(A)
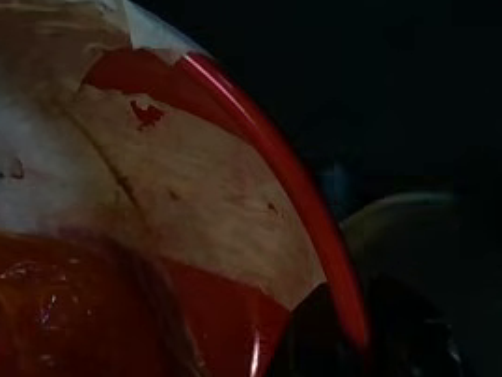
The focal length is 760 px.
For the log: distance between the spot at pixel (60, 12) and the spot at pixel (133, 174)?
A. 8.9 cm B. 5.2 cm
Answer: B.
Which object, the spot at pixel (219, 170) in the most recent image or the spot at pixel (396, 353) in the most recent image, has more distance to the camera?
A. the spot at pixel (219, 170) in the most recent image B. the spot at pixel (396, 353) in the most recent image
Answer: A.
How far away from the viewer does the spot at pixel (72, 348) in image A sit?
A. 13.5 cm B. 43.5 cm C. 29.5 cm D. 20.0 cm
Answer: A.
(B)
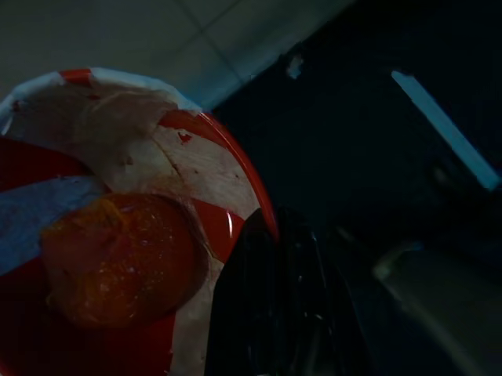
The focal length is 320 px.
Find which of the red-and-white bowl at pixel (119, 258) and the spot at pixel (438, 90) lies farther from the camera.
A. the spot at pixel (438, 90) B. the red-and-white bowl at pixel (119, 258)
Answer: A.
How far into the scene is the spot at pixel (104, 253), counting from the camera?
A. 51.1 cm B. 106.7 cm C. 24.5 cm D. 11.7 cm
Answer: D.
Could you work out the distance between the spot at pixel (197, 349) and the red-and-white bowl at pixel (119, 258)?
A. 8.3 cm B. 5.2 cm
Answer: B.
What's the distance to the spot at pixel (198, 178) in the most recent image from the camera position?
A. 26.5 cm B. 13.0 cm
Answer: B.
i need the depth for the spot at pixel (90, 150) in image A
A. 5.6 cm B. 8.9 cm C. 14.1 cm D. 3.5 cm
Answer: C.
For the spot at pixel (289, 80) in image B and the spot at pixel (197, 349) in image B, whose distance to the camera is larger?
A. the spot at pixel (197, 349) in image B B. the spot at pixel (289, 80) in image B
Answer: B.
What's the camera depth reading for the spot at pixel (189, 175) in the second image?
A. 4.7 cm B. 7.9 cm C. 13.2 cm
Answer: C.
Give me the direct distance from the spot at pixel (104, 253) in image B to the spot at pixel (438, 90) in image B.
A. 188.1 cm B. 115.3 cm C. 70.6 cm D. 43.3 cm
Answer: C.
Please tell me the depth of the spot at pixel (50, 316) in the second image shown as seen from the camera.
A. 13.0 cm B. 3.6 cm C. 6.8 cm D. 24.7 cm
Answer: A.
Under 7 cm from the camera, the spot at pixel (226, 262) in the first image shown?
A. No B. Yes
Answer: A.
